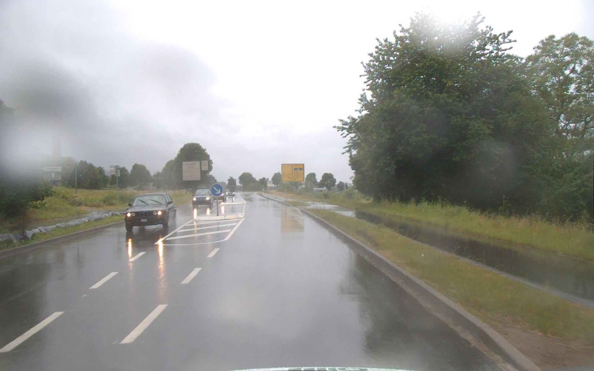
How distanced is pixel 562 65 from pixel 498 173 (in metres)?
15.3

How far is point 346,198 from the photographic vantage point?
44.7 metres

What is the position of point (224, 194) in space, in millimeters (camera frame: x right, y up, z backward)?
(-3826, -550, -24711)

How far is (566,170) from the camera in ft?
113

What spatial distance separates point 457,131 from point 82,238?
23.6 meters

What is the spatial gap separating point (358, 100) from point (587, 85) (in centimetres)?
1939

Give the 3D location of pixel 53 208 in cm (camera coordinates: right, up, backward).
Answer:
(-1330, -133, -2669)

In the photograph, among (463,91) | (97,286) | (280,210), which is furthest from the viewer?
(280,210)

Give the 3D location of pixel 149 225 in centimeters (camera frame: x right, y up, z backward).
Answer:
(-605, -162, -1981)

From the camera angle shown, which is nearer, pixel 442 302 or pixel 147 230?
pixel 442 302

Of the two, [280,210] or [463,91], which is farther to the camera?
[280,210]

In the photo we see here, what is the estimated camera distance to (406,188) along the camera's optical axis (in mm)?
41560

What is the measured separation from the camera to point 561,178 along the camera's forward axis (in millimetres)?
30260

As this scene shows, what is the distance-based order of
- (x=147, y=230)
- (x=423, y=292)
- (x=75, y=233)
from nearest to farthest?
(x=423, y=292)
(x=75, y=233)
(x=147, y=230)

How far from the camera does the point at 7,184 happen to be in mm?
16978

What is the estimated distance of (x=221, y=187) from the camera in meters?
24.8

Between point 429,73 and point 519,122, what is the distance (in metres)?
6.63

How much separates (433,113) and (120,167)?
26.4 metres

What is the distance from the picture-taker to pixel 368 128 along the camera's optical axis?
119 feet

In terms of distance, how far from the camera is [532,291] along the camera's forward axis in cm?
684

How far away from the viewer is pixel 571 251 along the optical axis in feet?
35.9

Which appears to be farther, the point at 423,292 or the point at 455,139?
the point at 455,139

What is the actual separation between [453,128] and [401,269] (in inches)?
1037
